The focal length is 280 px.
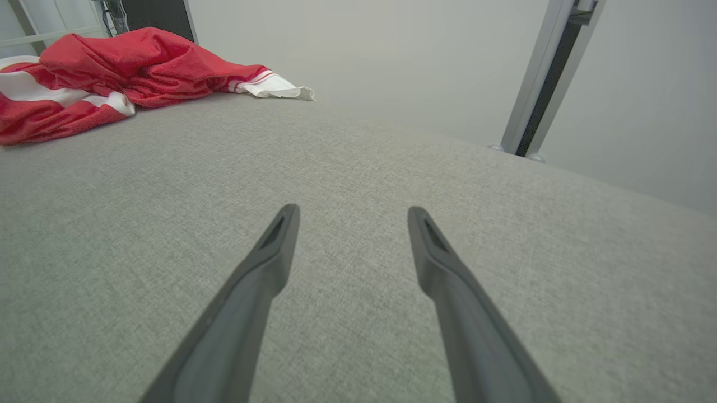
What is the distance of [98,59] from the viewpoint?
1.022 ft

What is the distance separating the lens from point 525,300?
14.1 cm

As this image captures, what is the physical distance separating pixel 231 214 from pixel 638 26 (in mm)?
591

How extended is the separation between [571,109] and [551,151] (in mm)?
84

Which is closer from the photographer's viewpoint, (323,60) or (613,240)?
(613,240)

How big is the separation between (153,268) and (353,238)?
0.384 ft

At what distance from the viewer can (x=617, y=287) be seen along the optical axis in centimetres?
14.8

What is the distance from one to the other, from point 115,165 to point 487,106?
586 millimetres

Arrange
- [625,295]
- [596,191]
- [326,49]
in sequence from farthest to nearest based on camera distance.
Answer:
[326,49] > [596,191] > [625,295]

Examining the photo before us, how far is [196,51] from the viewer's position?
0.37 metres

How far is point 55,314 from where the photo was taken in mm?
134

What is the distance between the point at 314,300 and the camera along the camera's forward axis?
0.14 metres

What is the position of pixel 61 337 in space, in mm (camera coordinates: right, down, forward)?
(-143, 68, 125)

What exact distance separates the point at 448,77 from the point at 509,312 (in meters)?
0.53

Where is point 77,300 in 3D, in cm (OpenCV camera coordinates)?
(-14.9, 5.4, 14.0)

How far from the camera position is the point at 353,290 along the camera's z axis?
14.4 cm

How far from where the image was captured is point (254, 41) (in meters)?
0.80

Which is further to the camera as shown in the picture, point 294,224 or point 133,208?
point 133,208

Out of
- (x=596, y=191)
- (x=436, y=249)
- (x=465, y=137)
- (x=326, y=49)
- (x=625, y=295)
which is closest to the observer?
(x=436, y=249)

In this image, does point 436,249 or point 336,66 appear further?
point 336,66

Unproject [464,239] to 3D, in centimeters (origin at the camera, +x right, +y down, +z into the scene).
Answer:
(6.8, 2.6, 17.5)

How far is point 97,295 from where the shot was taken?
0.14 metres

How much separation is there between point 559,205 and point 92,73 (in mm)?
511
